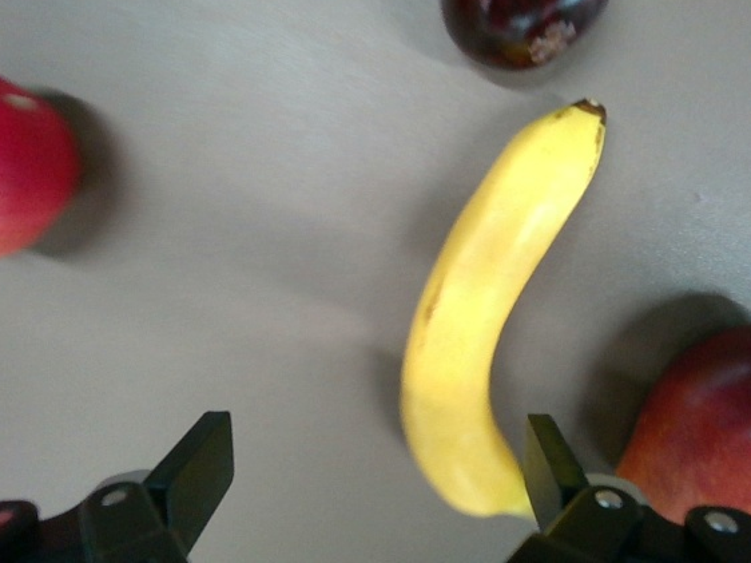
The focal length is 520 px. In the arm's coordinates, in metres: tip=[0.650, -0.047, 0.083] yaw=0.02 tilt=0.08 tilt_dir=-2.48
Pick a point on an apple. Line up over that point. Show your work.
Apple: pixel (734, 429)
Where the gripper would land: (400, 352)
Gap right in the picture ≈ 0.128 m
Gap up in the picture ≈ -0.010 m
Picture right, in the arm's axes = (cos(yaw), sin(yaw)) = (cos(0.02), sin(0.02)) = (1.000, 0.020)
Picture up, in the arm's axes = (-sin(yaw), cos(yaw)) = (-0.020, 1.000)
Move = gap right · picture right + gap up · picture up = 0.128 · (1.000, 0.020) + (-0.010) · (-0.020, 1.000) = (0.128, -0.007) m
Goal = tip + move = (0.650, -0.047) + (0.128, -0.007) = (0.778, -0.054) m
Length of the move = √(0.128² + (-0.007)²) = 0.128 m
Already lined up (within 0.02 m)? 0.128 ≥ 0.02, so no
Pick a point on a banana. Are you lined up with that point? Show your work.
Banana: pixel (505, 229)
Where the gripper would land: (400, 352)
Gap right in the picture ≈ 0.045 m
Gap up in the picture ≈ 0.063 m
Picture right, in the arm's axes = (cos(yaw), sin(yaw)) = (cos(0.02), sin(0.02)) = (1.000, 0.020)
Picture up, in the arm's axes = (-sin(yaw), cos(yaw)) = (-0.020, 1.000)
Move = gap right · picture right + gap up · picture up = 0.045 · (1.000, 0.020) + 0.063 · (-0.020, 1.000) = (0.044, 0.064) m
Goal = tip + move = (0.650, -0.047) + (0.044, 0.064) = (0.694, 0.017) m
Length of the move = √(0.044² + 0.064²) = 0.078 m
Lined up (within 0.02 m)? 0.078 ≥ 0.02, so no
